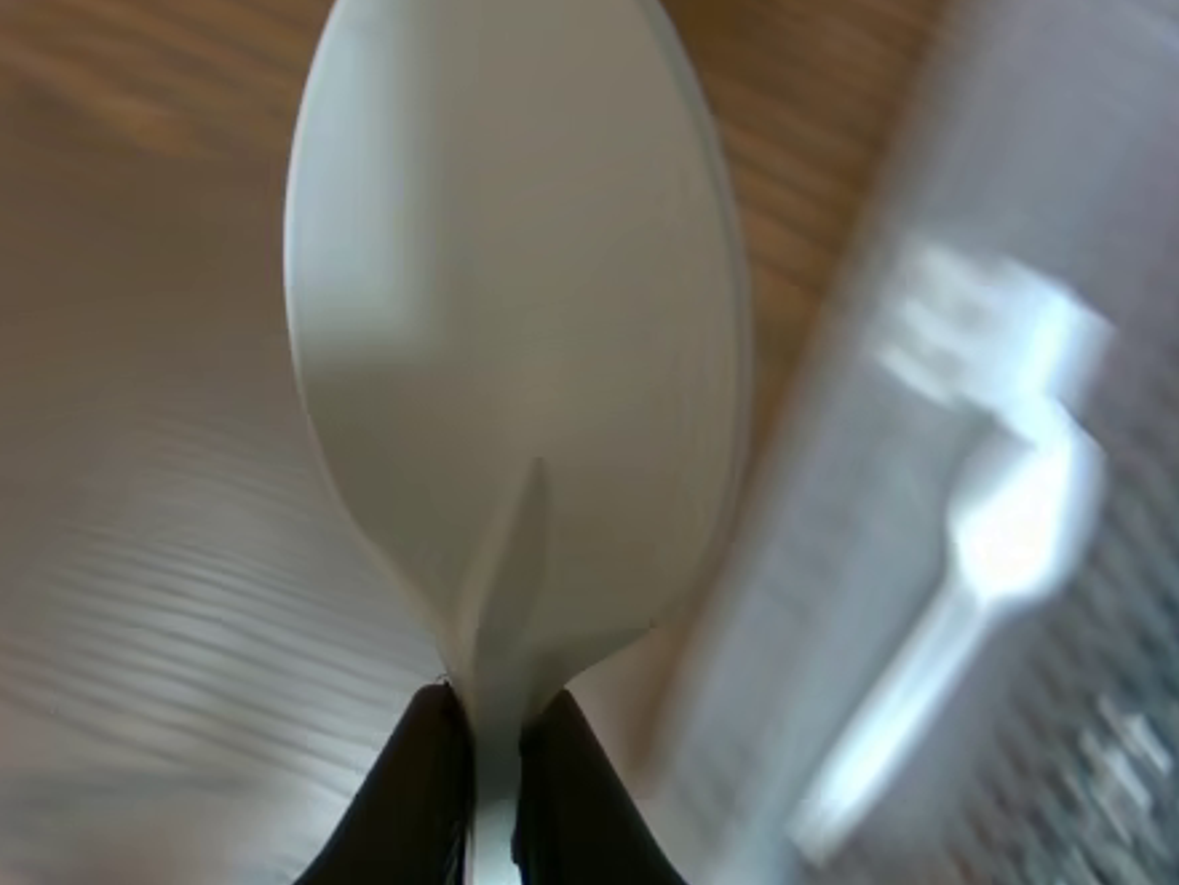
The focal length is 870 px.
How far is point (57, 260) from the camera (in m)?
0.250
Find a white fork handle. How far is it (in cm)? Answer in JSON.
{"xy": [891, 720], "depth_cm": 29.5}
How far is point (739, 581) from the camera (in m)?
0.283
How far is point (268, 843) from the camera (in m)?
0.283
